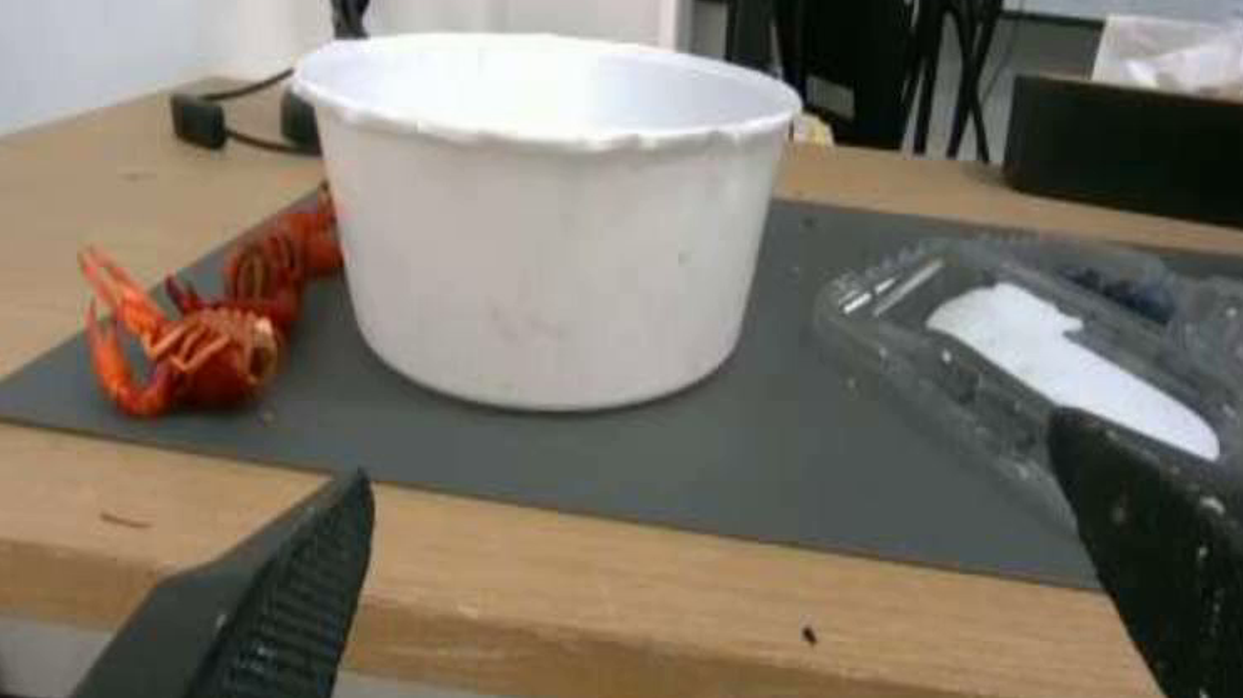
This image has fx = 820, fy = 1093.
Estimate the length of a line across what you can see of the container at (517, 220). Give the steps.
Real size ≈ 17.3 cm
Edge pixels: (336, 200), (758, 247)
Size in the image = √((758 - 336)² + (247 - 200)²) = 425 px
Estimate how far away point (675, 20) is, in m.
0.775
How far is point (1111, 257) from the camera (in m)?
0.474
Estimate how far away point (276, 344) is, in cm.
32.2
